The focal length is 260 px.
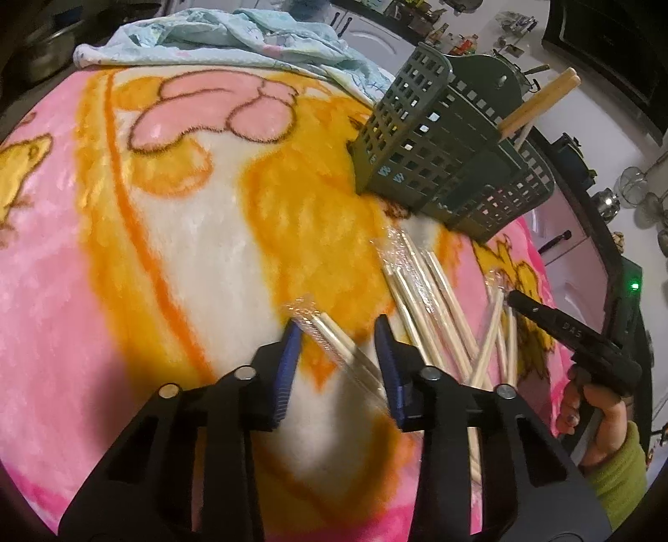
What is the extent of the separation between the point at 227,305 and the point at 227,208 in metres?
0.056

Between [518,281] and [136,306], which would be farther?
[518,281]

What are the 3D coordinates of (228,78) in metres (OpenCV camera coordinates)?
(-0.110, -0.195, 0.199)

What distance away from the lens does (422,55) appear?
0.433ft

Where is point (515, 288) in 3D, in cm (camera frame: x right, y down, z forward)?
(22.8, 2.9, 26.4)

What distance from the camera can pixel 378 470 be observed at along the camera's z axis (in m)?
0.098

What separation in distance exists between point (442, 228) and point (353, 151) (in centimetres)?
11.0

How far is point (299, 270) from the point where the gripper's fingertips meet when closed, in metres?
0.037

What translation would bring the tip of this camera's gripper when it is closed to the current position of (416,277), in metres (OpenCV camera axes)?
(0.057, -0.027, 0.042)

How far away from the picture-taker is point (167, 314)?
0.092 m

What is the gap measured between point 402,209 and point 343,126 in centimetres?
11.1

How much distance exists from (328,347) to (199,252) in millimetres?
78

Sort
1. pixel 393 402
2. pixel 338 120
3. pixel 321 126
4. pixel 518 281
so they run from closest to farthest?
pixel 393 402 → pixel 321 126 → pixel 338 120 → pixel 518 281

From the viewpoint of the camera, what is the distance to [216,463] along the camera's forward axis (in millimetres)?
42

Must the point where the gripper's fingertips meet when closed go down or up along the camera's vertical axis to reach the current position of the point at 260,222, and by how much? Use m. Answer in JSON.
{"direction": "up", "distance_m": 0.059}

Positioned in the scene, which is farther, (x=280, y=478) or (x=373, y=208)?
(x=373, y=208)

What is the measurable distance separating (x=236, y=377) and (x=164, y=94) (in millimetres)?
231

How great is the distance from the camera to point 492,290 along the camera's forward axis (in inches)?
8.86

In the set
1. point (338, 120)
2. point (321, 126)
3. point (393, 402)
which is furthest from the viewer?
point (338, 120)

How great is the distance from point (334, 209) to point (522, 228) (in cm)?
42.4

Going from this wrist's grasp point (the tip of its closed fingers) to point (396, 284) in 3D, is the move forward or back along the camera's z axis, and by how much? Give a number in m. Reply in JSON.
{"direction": "forward", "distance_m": 0.028}

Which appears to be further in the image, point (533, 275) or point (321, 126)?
point (533, 275)

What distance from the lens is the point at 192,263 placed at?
0.108m

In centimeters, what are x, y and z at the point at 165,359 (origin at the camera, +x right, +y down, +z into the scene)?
(-6.9, 3.8, 8.3)

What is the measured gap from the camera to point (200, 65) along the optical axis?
0.631 ft

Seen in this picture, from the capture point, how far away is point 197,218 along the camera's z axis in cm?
11.9

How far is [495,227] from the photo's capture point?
0.240 m
